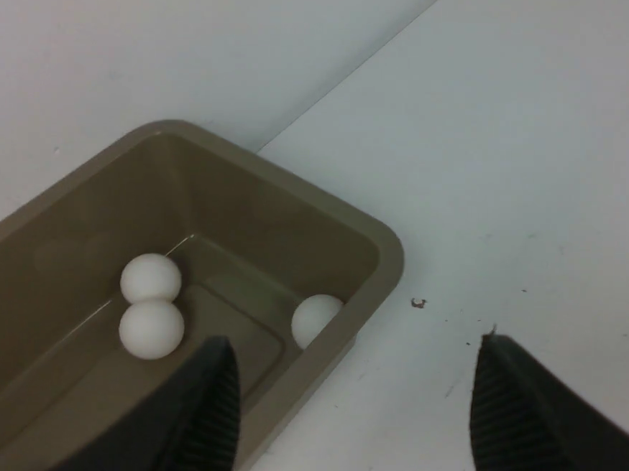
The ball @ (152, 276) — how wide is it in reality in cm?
4.0 cm
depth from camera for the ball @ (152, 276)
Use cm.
44.6 cm
